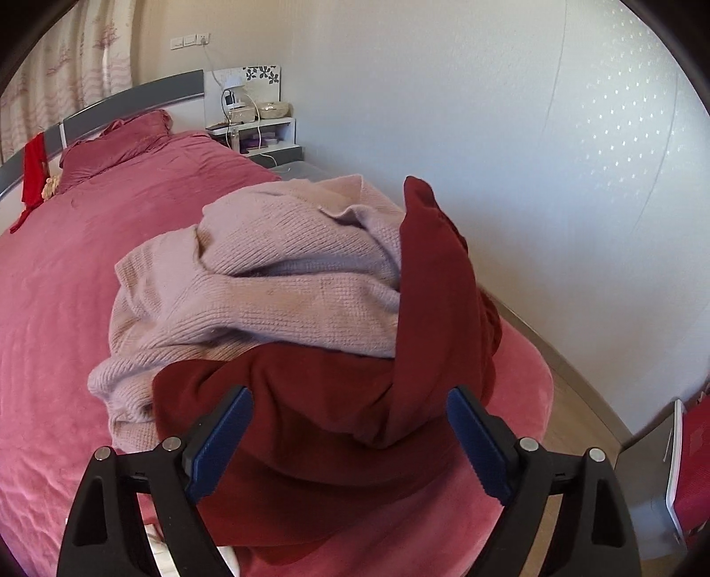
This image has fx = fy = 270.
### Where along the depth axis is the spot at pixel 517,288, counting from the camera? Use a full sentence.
Seen from the camera, the spot at pixel 517,288 lies at a depth of 932 mm.

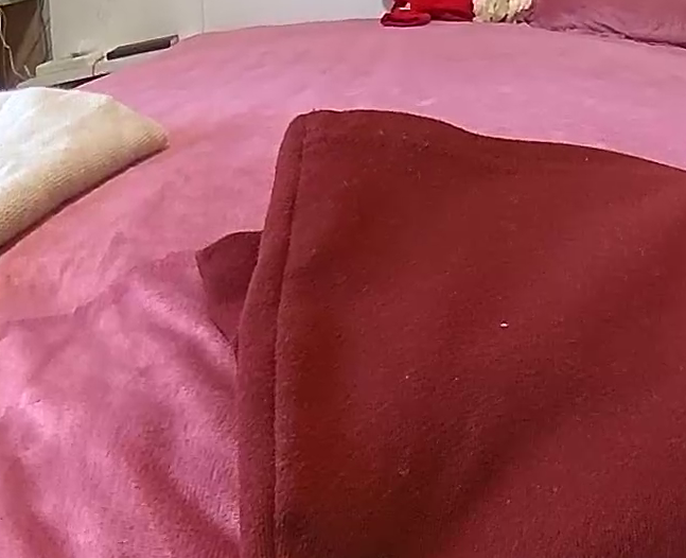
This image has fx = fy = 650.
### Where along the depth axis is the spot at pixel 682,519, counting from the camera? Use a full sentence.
Seen from the camera, the spot at pixel 682,519 lies at a depth of 104 mm.

